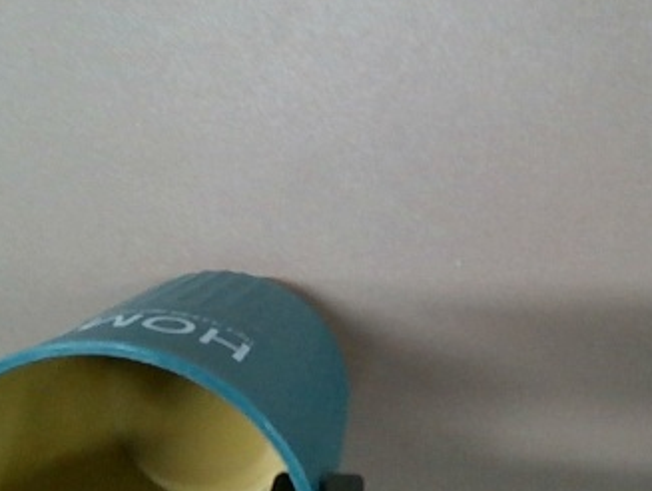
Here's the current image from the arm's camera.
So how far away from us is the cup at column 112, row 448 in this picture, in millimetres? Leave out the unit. 229
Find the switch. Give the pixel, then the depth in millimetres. Not visible
